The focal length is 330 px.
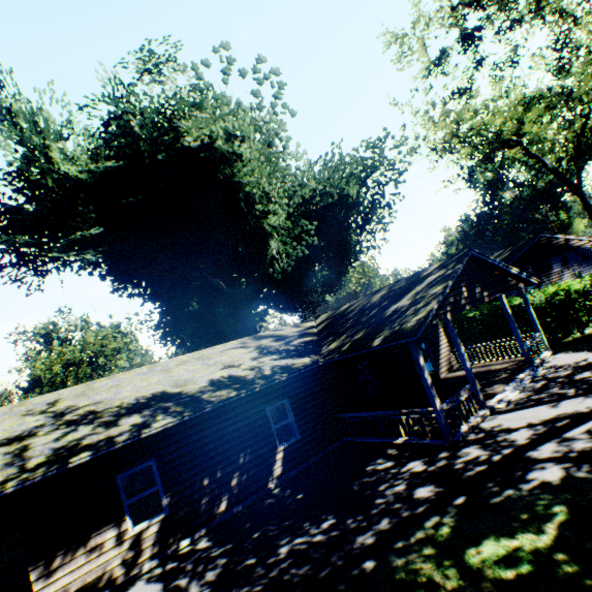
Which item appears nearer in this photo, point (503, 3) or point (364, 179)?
point (503, 3)

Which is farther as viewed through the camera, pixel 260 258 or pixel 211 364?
pixel 260 258

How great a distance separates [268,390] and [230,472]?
303 centimetres

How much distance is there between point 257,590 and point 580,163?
1314 inches

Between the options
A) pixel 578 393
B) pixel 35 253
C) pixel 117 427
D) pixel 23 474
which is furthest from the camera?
pixel 35 253

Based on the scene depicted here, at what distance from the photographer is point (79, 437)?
8.90 m

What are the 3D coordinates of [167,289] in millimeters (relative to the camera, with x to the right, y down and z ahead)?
(-9885, -445, 25838)

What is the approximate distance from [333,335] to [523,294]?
32.7ft

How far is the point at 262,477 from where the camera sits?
11.3 metres

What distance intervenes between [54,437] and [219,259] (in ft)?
71.6

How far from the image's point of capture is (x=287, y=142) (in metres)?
23.9

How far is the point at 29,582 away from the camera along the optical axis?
1088 centimetres

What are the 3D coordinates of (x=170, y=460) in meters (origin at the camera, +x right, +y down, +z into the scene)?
(-3.79, 5.00, 9.98)

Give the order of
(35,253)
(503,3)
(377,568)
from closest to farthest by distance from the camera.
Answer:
(377,568)
(503,3)
(35,253)

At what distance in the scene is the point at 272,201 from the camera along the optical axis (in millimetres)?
19114

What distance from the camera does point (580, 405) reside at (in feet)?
31.3

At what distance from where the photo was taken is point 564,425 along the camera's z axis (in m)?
8.73

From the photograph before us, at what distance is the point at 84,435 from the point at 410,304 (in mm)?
10932

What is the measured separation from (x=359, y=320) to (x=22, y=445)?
466 inches

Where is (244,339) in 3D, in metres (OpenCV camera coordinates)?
(-2.80, 2.39, 18.03)

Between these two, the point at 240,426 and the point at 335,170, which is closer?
the point at 240,426

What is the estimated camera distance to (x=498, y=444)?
894cm

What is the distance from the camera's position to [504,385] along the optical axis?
13.3 metres
